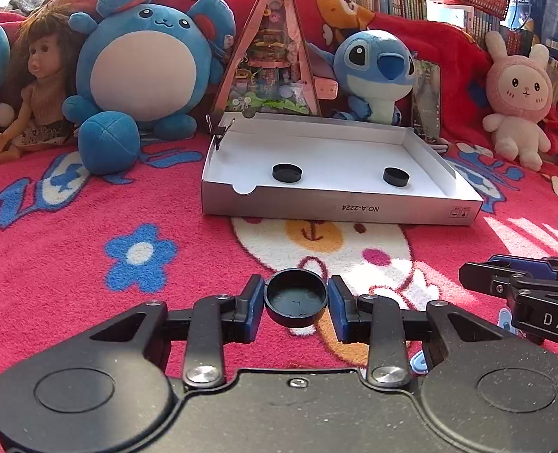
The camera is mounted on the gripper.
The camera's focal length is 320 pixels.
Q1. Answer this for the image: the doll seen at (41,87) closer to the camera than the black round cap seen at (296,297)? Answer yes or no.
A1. No

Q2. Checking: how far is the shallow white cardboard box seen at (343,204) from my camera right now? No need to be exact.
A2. 29 cm

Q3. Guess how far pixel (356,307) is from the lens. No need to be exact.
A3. 11 cm

